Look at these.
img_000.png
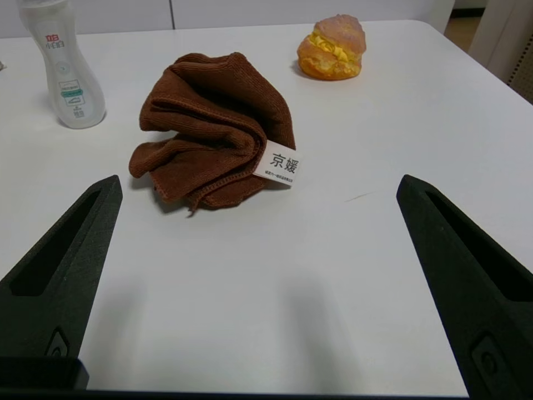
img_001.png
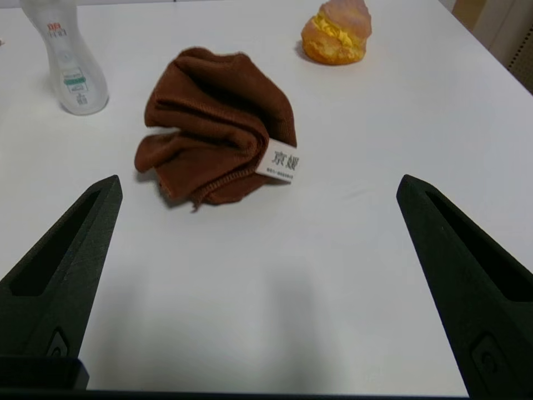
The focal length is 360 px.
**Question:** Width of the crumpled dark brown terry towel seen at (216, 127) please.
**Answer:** around 11.5 cm

